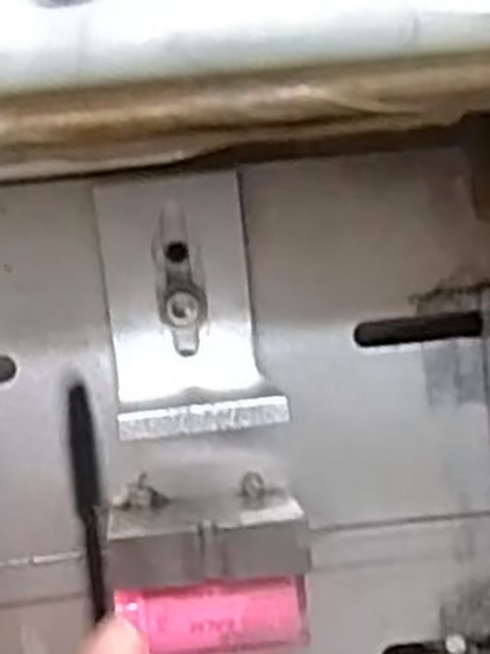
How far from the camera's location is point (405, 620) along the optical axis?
294 mm

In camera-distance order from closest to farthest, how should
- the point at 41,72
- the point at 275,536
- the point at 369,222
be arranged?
the point at 41,72 → the point at 275,536 → the point at 369,222

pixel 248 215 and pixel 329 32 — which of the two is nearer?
pixel 329 32

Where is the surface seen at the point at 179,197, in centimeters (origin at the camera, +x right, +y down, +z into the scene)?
(-1.7, -3.4, 27.3)

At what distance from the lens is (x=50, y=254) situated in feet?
0.904

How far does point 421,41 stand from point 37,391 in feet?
0.462

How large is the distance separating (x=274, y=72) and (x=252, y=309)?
0.314 feet

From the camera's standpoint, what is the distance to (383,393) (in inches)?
11.37

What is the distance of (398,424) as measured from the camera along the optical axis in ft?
0.951

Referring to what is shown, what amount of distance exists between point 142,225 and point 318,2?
3.75 inches

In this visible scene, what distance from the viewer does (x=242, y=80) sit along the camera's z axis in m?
0.197

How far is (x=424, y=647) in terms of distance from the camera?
295 millimetres

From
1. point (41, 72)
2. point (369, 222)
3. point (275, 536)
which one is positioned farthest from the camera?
point (369, 222)

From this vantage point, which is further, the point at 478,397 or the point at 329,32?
the point at 478,397

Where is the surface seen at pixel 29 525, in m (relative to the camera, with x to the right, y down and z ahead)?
(-0.059, 0.054, 0.283)

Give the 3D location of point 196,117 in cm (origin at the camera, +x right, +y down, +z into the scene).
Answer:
(-1.0, -4.0, 20.2)

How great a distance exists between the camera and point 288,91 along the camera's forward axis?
19.9 centimetres

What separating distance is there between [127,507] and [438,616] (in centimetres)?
9.1

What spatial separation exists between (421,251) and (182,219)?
0.066 metres

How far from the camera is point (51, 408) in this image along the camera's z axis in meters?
0.280

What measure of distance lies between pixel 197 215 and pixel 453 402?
8.7cm

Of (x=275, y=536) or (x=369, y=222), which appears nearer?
(x=275, y=536)

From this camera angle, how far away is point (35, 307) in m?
0.278
